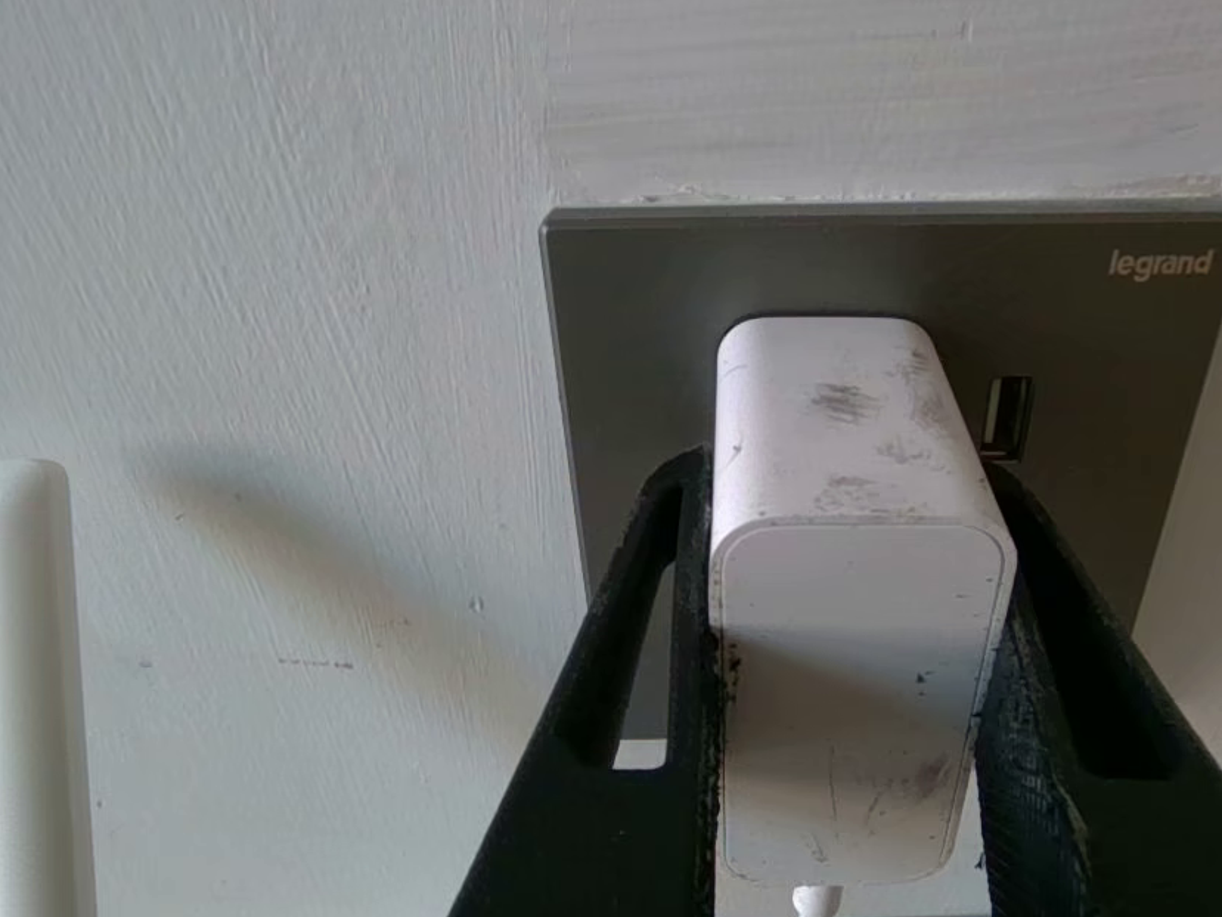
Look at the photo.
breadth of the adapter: 3cm.
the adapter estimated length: 7cm.
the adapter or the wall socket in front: The adapter.
